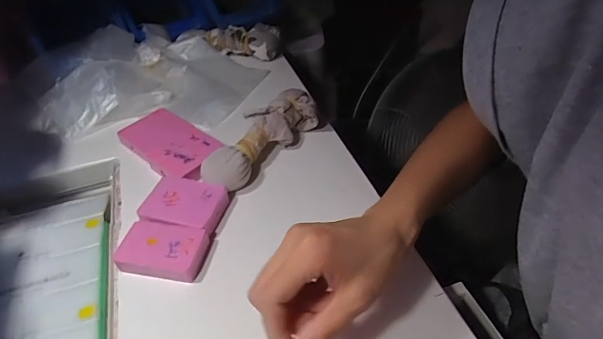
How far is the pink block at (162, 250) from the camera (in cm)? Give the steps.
Endpoints: (120, 243), (205, 257)
Physical size ≈ 7.6 cm
Size in pixels = sqrt((205 - 120)^2 + (257 - 243)^2) = 86 px
Focal length ≈ 400 px
Depth = focal length * physical size / size in pixels = 400 * 7.6 / 86 = 35.3 cm
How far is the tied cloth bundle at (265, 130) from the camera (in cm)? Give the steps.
Endpoints: (207, 182), (311, 97)
Physical size ≈ 15.0 cm
Size in pixels = sqrt((311 - 207)^2 + (182 - 97)^2) = 134 px
Depth = focal length * physical size / size in pixels = 400 * 15.0 / 134 = 44.8 cm
